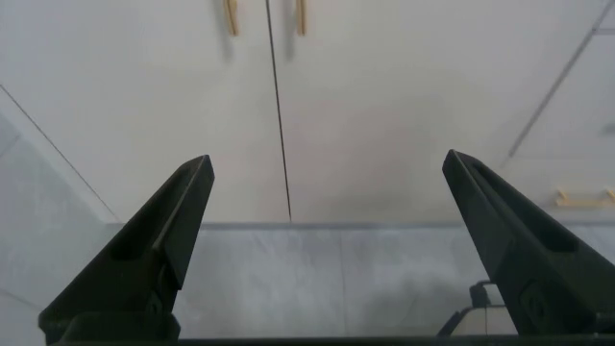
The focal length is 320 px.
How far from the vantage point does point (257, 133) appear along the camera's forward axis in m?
0.546

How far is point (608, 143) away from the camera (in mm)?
566

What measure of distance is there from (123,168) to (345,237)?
577 millimetres

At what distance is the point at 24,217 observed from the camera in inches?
22.35

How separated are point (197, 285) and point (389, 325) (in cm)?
48.8

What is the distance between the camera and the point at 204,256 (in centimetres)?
86.4

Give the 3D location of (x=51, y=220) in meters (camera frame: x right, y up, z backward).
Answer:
(-0.521, -0.089, -0.625)

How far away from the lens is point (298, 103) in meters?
0.496

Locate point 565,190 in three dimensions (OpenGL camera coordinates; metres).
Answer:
(0.563, -0.031, -0.674)

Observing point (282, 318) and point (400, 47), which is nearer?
point (400, 47)

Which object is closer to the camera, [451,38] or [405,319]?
[451,38]

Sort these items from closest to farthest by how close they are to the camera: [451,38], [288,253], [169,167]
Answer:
[451,38], [169,167], [288,253]

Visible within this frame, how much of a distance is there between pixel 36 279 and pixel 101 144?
0.973 feet

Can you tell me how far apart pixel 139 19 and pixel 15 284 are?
528 mm

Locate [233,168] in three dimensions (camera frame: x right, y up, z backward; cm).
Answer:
(-14.8, 1.6, -61.8)

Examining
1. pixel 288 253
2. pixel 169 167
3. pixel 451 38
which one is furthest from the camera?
pixel 288 253

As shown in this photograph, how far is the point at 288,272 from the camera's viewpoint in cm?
82.6

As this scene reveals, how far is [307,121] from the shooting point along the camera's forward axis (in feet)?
1.726

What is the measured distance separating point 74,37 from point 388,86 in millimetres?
442

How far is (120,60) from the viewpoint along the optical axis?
1.435 feet

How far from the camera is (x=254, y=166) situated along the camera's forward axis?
24.14 inches

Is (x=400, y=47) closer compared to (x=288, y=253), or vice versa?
(x=400, y=47)

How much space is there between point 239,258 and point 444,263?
548 mm
